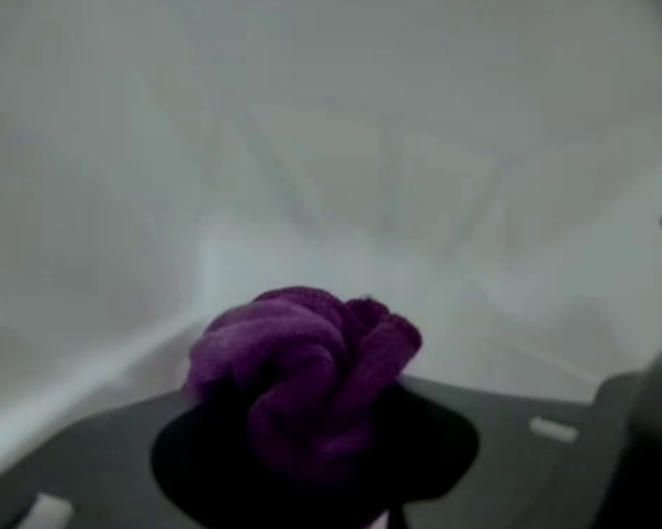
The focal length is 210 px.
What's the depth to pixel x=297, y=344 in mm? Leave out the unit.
91
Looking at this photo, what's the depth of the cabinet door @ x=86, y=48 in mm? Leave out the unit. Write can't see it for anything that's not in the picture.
can't see it
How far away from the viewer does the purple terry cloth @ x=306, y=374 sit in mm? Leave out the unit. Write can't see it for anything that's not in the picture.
87
